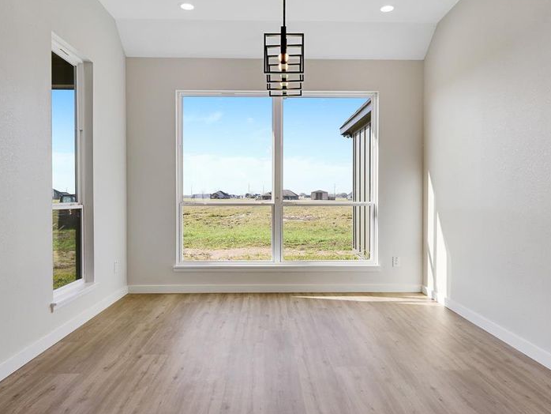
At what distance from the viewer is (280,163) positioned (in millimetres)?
4861

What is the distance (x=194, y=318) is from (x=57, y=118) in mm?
2157

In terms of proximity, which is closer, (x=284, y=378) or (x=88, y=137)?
(x=284, y=378)

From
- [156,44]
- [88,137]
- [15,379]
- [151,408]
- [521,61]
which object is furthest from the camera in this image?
[156,44]

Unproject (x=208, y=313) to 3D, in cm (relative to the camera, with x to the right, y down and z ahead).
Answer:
(-68, 107, 385)

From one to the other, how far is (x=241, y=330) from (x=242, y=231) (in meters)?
1.77

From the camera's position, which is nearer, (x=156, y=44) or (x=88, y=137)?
(x=88, y=137)

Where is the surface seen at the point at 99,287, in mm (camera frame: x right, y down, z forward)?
(-1792, 824, 3931)

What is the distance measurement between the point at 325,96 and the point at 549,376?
3686mm

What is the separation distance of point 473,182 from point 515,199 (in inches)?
25.4

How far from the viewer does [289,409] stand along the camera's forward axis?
2.02 m

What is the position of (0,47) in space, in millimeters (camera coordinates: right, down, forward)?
(-1721, -994, 2470)

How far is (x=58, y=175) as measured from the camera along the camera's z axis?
338 centimetres

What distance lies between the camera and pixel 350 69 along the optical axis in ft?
15.7

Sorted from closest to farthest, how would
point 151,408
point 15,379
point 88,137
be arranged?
point 151,408
point 15,379
point 88,137

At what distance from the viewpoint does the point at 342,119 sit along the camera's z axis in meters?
4.93

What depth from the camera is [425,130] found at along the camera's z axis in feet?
15.5

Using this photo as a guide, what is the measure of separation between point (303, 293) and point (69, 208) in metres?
2.69

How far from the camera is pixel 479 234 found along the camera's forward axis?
3.46 m

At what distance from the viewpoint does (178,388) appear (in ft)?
7.43

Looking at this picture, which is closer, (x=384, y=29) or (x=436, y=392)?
(x=436, y=392)

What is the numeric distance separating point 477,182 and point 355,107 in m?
1.94

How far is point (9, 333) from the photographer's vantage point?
98.4 inches
